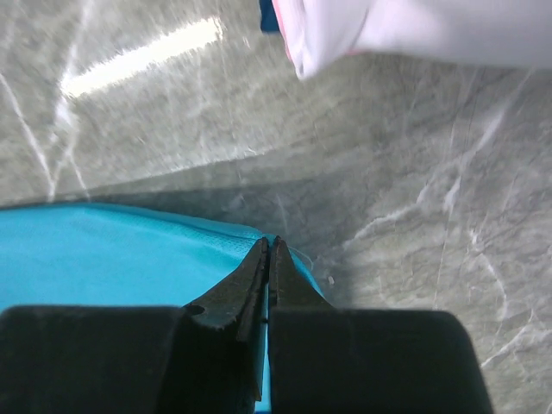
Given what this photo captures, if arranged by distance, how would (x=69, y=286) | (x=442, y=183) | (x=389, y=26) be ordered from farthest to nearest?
1. (x=69, y=286)
2. (x=442, y=183)
3. (x=389, y=26)

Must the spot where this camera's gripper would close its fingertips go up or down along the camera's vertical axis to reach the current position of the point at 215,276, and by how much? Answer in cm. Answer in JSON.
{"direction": "down", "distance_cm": 3.1}

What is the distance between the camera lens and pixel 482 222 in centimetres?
19.5

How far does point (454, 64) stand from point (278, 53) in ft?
0.27

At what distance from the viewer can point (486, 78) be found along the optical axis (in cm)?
15.6

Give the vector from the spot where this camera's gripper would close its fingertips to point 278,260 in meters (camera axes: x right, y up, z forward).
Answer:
(0.004, 0.000, -0.035)

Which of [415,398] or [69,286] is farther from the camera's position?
[69,286]

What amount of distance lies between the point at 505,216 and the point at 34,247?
318mm

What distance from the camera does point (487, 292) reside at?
0.22m

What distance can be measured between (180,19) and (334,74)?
0.07 meters

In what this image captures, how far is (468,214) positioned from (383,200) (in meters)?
0.05

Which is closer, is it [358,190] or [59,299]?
[358,190]

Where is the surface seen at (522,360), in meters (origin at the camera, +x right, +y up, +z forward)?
(0.181, -0.117, 0.254)

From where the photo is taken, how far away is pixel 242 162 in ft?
0.62

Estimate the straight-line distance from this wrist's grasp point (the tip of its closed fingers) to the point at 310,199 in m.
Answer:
0.06

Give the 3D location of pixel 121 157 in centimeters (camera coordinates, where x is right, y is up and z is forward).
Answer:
(-9.3, 2.7, 19.4)

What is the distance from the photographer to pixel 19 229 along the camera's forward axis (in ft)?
0.77

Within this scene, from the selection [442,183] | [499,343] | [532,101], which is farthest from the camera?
[499,343]

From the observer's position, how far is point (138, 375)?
30 millimetres

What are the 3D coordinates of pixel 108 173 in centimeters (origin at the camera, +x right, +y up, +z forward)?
(-10.4, 1.9, 20.1)

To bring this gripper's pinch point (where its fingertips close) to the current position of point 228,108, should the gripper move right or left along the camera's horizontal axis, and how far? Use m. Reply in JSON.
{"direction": "left", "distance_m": 0.023}

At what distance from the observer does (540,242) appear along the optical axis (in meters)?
0.20

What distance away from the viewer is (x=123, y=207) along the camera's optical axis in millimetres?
212

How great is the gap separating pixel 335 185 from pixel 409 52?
8.2 cm

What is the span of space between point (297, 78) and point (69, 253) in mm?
205

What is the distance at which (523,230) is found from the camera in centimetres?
19.6
